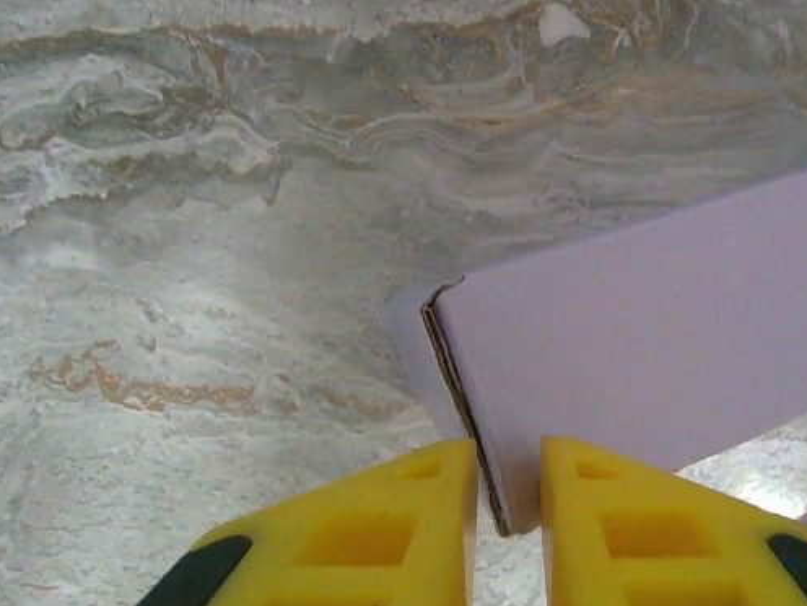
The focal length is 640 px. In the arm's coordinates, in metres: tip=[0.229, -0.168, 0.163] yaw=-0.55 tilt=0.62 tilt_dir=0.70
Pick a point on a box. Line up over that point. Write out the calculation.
Box: at (677, 334)
Spot straight below the gripper: (498, 467)
Gap right in the image: about 0.031 m
Gap up in the image: about 0.020 m
Image right, in the arm's axes = (cos(yaw), sin(yaw)) = (cos(-0.55), sin(-0.55)) = (0.853, -0.523)
Image up, in the arm's axes = (-sin(yaw), cos(yaw)) = (0.523, 0.853)
Move = gap right * image right + gap up * image up = 0.031 * (0.853, -0.523) + 0.020 * (0.523, 0.853) = (0.037, 0.001) m
Target = tip + move = (0.229, -0.168) + (0.037, 0.001) = (0.266, -0.167) m
Distance to move = sqrt(0.037^2 + 0.001^2) = 0.037 m
Lined up to begin with (within 0.02 m)? 0.037 >= 0.02, so no
